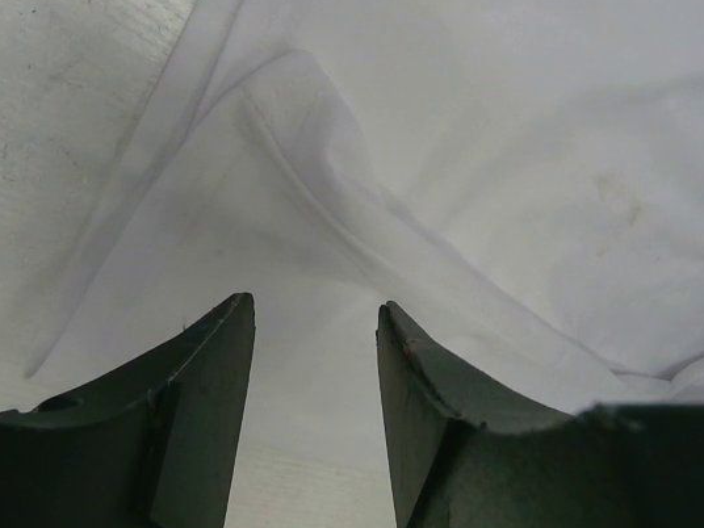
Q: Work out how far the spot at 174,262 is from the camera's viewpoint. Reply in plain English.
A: Looks like 182 millimetres.
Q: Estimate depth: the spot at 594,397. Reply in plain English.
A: Roughly 347 millimetres from the viewpoint.
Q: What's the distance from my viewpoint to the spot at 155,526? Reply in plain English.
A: About 72 millimetres.
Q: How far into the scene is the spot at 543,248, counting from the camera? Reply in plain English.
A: About 267 millimetres.
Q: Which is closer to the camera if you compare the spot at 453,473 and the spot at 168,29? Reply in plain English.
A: The closer one is the spot at 453,473.
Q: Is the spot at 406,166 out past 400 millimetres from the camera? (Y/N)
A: N
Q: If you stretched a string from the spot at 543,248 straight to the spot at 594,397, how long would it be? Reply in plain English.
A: roughly 139 millimetres
